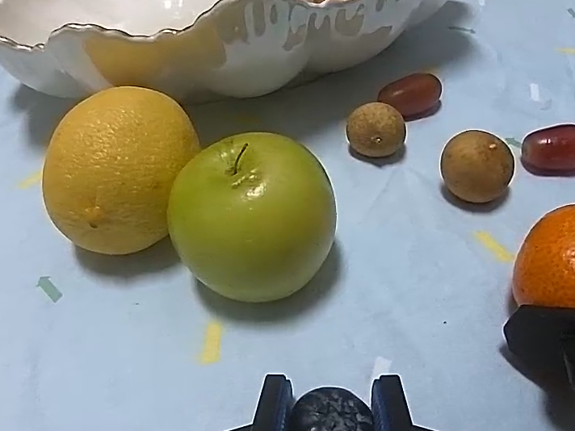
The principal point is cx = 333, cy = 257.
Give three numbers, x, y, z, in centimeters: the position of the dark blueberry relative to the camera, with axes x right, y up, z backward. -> (0.0, -3.5, -11.0)
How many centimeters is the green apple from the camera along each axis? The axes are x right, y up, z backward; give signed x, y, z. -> (-1.9, 1.5, -12.2)
